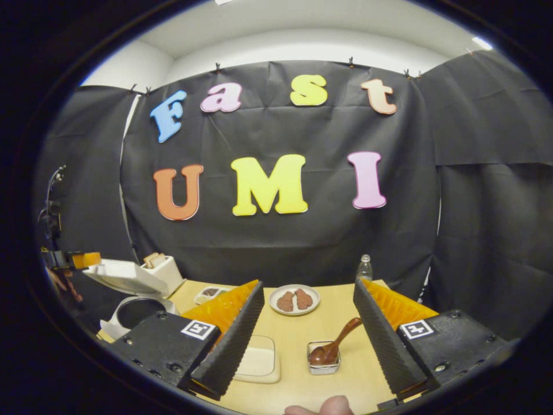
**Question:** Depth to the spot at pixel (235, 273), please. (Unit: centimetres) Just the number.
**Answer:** 86.0

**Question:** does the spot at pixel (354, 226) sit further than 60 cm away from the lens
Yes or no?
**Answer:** yes

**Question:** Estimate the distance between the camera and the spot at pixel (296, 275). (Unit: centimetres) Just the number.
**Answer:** 83.4

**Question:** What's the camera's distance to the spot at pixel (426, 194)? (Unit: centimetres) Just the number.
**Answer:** 73.7

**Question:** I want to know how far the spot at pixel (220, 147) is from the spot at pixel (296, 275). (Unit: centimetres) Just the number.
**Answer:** 78.9

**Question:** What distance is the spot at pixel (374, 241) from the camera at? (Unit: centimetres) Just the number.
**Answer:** 79.0

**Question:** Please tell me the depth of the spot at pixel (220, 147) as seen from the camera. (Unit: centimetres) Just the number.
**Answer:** 84.5

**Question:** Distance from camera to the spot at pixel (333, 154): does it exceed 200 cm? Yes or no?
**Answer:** no

